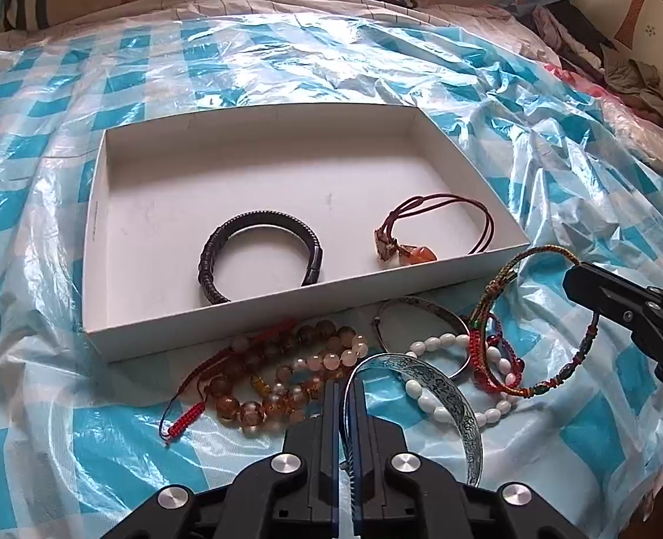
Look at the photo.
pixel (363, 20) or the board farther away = not in this picture
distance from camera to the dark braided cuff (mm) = 231
